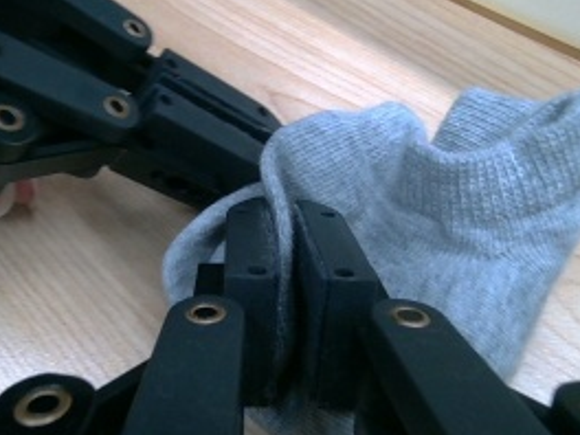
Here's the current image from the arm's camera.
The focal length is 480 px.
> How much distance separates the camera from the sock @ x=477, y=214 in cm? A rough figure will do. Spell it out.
Nine centimetres.
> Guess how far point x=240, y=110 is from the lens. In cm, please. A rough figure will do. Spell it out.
Eleven centimetres.
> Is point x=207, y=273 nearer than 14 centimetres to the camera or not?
Yes.
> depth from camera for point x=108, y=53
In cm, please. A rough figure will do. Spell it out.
Ten centimetres.
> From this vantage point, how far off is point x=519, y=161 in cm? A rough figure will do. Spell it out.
Nine centimetres.
